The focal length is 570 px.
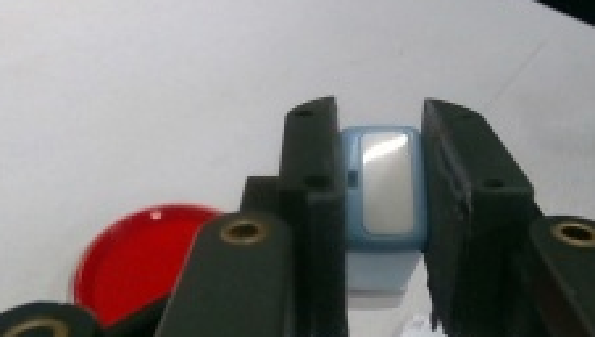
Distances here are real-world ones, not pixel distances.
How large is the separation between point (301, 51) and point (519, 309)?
303mm

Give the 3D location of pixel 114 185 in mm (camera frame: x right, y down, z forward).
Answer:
(-82, 8, 265)

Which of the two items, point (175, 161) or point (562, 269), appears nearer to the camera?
point (562, 269)

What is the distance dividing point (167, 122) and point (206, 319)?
248 millimetres

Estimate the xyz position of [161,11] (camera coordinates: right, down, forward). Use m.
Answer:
(-0.084, -0.098, 0.372)

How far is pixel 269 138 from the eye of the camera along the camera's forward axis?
0.304 meters

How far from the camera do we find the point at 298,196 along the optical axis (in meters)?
0.086

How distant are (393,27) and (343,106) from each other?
0.345ft

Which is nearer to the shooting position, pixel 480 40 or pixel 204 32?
pixel 204 32

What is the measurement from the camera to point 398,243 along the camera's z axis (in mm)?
100

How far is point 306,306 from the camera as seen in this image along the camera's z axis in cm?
9.0

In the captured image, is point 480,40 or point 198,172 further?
point 480,40

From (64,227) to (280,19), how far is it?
0.208m

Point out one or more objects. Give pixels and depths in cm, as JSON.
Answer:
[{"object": "red dish", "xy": [140, 256], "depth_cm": 22.6}]

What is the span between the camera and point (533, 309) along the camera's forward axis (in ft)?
0.247

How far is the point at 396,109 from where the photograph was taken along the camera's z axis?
1.109 feet

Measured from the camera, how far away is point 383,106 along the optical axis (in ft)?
1.111

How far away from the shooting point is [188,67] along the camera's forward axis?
0.336 m
